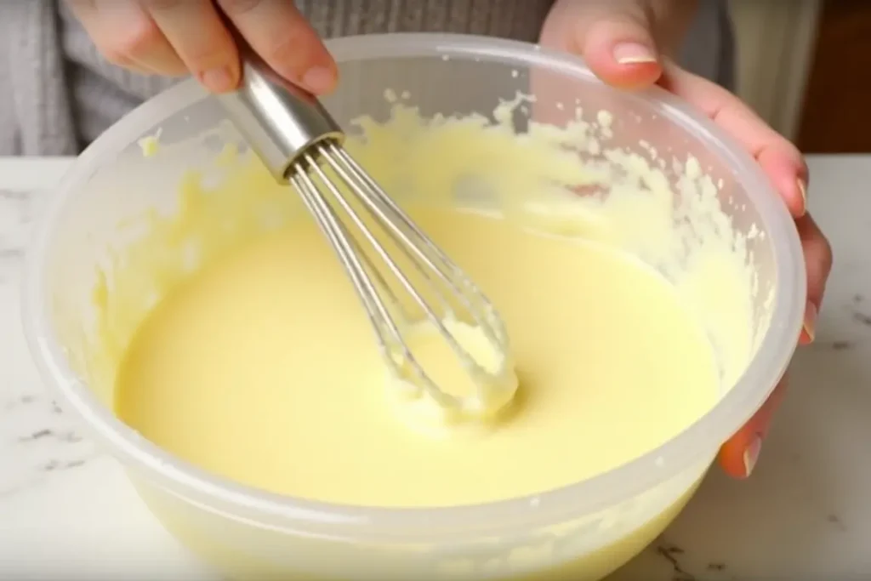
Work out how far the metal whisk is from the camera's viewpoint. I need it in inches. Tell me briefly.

I'd estimate 21.9 in.

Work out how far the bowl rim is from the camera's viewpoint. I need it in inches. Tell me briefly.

I'd estimate 17.9 in.

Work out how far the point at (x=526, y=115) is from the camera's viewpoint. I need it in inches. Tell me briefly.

I'd estimate 25.7 in.

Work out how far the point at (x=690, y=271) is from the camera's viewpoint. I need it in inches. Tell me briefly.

I'd estimate 25.1 in.

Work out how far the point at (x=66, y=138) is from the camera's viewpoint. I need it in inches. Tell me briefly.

I'd estimate 28.6 in.

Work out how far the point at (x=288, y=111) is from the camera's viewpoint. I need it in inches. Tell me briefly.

I'd estimate 21.8 in.

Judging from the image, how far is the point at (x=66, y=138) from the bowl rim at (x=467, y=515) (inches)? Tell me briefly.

Close to 13.9 in.

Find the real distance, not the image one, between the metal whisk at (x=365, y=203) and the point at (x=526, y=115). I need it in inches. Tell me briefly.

Around 4.8 in, point to point.

